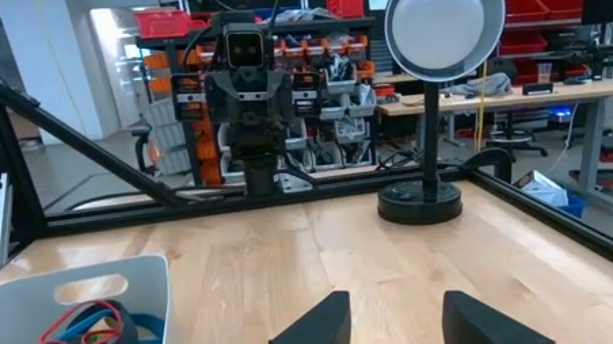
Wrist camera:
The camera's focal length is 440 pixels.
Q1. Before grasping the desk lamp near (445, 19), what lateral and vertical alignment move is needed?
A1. Right by 8.5 centimeters, up by 10.2 centimeters.

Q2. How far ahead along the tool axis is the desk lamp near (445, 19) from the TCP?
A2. 40.7 centimeters.

